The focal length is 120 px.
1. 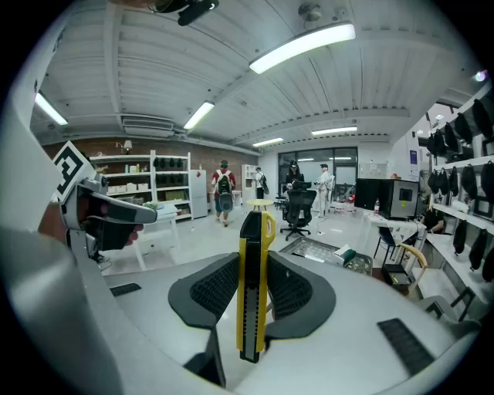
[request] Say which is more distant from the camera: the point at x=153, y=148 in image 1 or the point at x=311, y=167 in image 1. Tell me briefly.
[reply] The point at x=311, y=167 in image 1 lies farther out.
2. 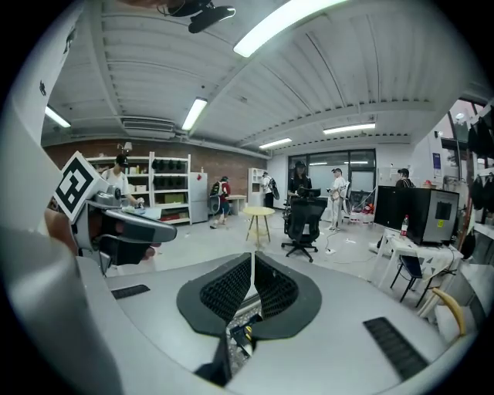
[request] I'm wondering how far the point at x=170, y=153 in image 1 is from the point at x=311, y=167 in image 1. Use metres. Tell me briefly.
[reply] Looks like 5.29 m.
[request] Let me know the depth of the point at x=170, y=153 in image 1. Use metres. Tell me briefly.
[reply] It's about 3.04 m away.
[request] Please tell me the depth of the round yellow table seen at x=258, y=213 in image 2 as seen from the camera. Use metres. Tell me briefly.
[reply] Maybe 1.95 m.
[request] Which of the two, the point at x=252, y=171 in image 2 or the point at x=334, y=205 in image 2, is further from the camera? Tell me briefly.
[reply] the point at x=252, y=171 in image 2
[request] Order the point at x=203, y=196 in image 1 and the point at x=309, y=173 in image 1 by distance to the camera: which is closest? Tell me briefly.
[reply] Pretty sure it's the point at x=203, y=196 in image 1.
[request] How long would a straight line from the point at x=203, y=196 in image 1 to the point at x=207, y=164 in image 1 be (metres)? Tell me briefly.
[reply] They're about 1.31 m apart.
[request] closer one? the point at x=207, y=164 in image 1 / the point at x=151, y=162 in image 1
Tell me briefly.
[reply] Going with the point at x=151, y=162 in image 1.
